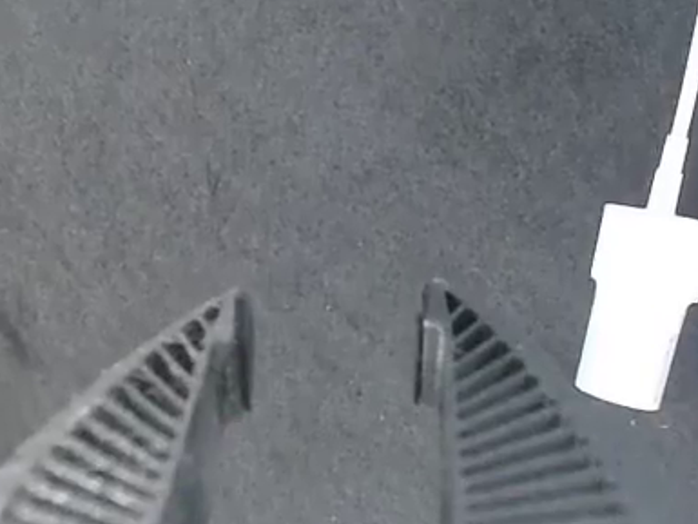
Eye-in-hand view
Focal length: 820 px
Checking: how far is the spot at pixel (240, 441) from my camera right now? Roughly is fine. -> 24 cm
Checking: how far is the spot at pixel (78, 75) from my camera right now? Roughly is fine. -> 26 cm
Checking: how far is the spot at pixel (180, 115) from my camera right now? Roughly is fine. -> 25 cm
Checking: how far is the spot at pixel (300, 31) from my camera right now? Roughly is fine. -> 24 cm
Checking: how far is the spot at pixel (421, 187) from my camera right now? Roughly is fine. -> 22 cm
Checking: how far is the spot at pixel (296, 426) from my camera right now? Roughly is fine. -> 23 cm
